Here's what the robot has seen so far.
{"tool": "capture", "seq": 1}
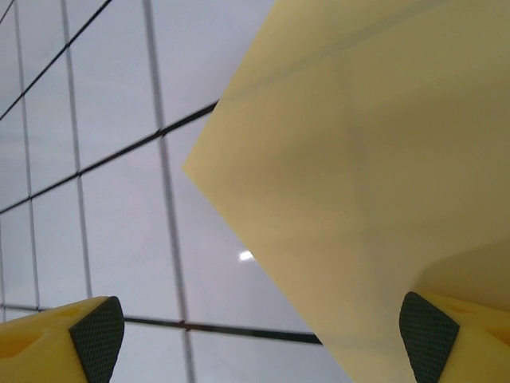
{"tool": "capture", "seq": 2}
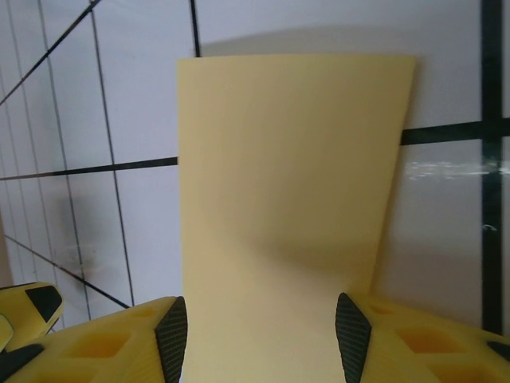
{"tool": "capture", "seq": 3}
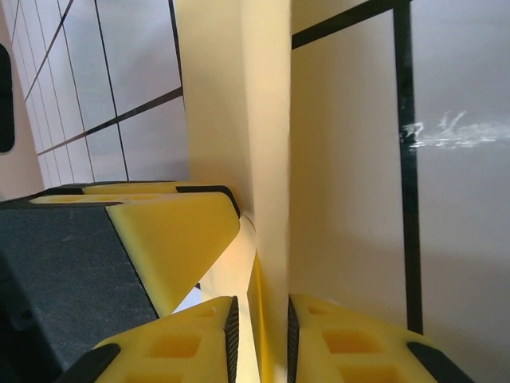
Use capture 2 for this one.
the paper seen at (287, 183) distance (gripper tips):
0.042m
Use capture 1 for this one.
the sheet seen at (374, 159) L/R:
right
